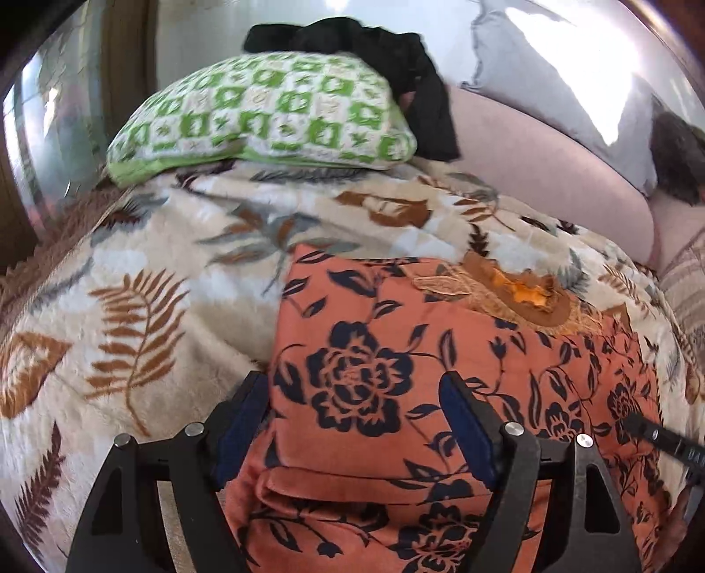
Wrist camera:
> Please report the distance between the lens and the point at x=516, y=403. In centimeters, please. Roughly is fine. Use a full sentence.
Looking through the camera, the point at x=516, y=403 is about 16 centimeters away.
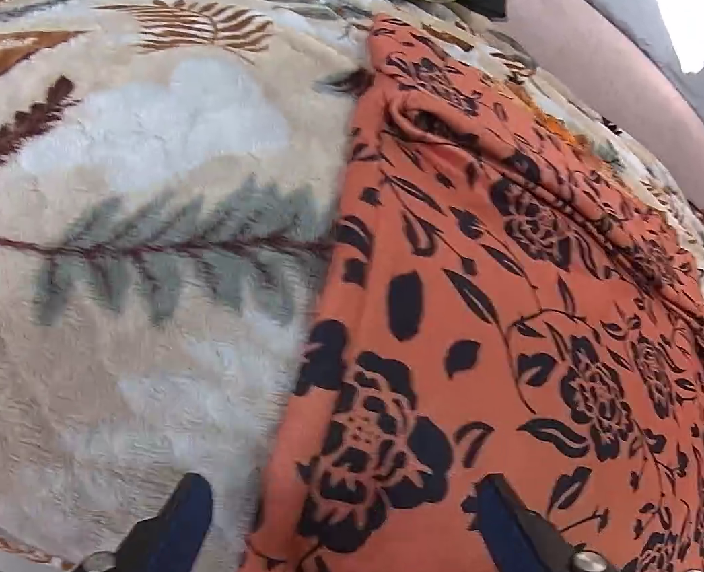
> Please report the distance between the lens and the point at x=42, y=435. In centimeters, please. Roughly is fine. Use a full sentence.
Looking through the camera, the point at x=42, y=435 is about 10 centimeters away.
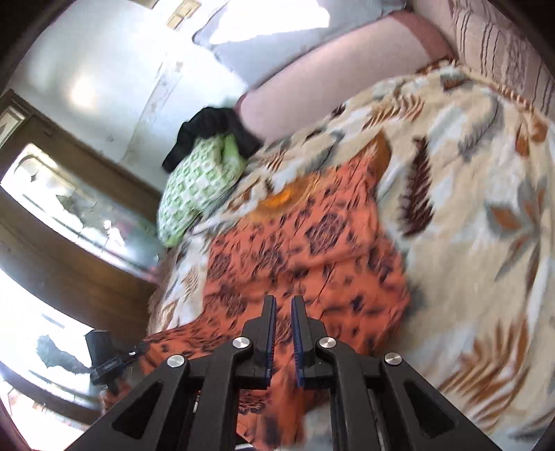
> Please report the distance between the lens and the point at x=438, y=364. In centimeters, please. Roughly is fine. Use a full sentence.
Looking through the camera, the point at x=438, y=364 is about 15 centimeters away.
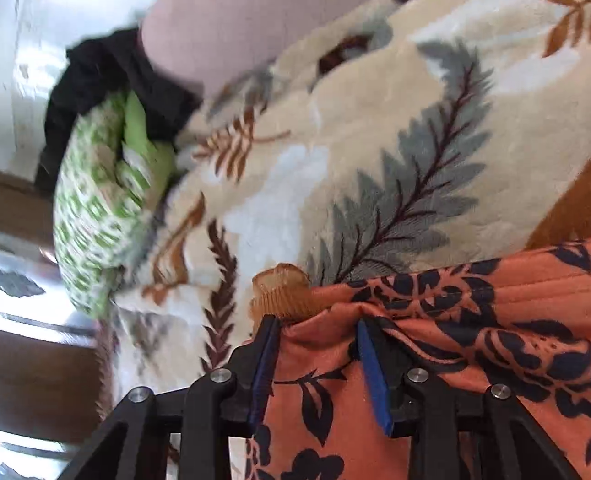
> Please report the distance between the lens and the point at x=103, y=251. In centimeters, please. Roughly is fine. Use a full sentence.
Looking through the camera, the point at x=103, y=251 is about 37 centimeters away.
